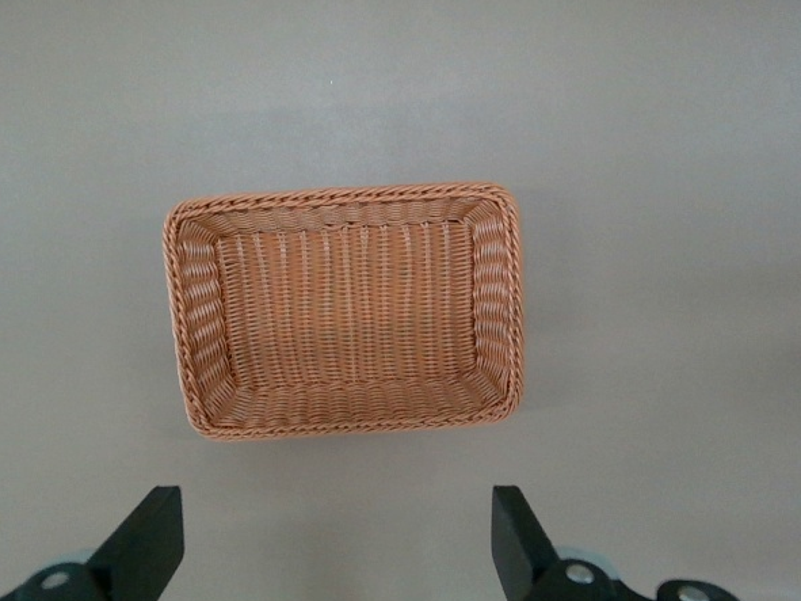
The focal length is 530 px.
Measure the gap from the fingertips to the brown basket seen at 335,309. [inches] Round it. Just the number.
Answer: 16
